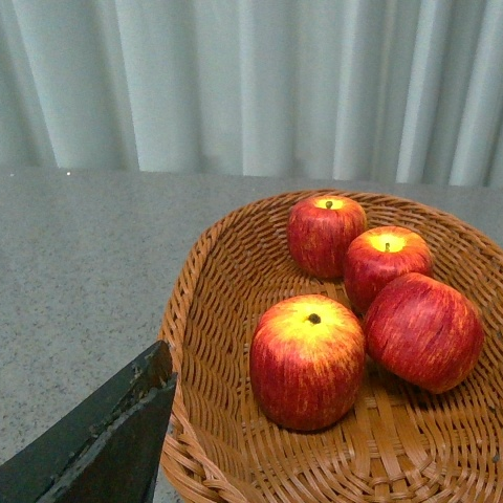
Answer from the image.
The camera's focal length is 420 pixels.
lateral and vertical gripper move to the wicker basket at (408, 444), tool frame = 5.0 centimetres right, then 14.2 centimetres down
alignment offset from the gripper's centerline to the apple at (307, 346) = 0.7 centimetres left, then 8.3 centimetres down
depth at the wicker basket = 23.5 centimetres
